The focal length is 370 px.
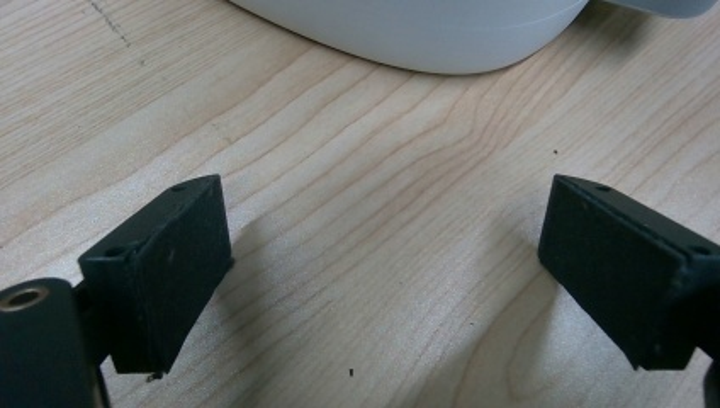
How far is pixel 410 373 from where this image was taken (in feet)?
0.286

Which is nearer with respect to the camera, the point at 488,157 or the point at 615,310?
the point at 615,310

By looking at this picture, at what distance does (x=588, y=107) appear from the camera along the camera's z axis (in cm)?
12.0

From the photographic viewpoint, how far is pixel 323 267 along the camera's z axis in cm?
9.7

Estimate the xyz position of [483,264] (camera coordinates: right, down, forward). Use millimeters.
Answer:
(33, 16, 98)

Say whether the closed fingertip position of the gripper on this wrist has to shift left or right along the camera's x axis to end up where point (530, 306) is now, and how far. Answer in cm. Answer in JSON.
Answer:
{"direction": "right", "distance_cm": 3.4}

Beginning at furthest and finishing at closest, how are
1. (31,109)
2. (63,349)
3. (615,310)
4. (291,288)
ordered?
(31,109) > (291,288) > (615,310) > (63,349)

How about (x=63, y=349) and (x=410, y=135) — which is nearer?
(x=63, y=349)

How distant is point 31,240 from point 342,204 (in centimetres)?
8.4

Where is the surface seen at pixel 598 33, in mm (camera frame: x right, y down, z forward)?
(87, -63, 133)

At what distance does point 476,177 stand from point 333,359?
2.52 inches

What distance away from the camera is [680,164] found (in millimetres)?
112

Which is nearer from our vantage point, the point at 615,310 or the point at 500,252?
the point at 615,310

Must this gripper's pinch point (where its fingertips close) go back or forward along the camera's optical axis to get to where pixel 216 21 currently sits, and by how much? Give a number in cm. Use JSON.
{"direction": "forward", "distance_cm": 2.1}

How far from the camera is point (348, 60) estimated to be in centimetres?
12.6

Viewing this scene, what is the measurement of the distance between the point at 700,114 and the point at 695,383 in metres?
0.085

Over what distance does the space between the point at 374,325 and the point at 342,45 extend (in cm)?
8.8

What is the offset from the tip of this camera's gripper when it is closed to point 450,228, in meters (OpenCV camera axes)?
(0.015, 0.005, -0.010)

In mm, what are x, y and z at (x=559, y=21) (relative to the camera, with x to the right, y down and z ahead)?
(60, -55, 110)

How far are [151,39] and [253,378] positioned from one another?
11.7 cm

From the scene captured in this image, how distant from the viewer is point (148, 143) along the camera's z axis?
4.38 inches

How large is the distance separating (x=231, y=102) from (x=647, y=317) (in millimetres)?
118

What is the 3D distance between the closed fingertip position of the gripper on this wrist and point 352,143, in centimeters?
2.4

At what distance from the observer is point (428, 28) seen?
0.104 m

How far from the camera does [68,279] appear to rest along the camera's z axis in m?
0.094

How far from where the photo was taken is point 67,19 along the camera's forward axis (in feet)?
0.431

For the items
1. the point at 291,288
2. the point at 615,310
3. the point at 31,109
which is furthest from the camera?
the point at 31,109
